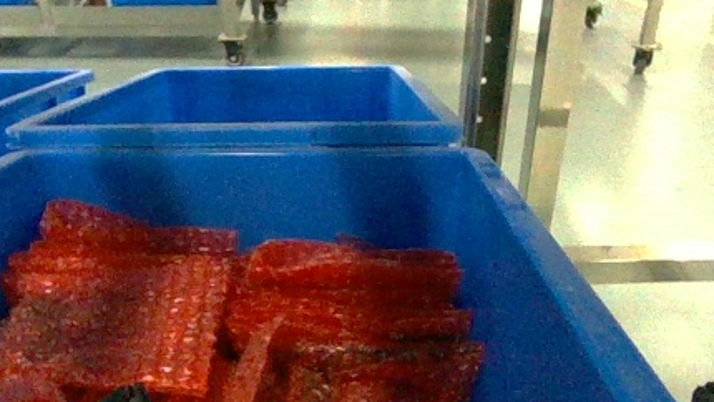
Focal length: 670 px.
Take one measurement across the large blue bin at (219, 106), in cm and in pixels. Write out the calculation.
Real size ~ 35.1 cm
Edges: (53, 108), (443, 105)
Size in pixels = sqrt((443 - 53)**2 + (108 - 105)**2) = 390 px
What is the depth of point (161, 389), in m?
0.333
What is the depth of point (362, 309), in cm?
40.2
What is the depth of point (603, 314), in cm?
24.9
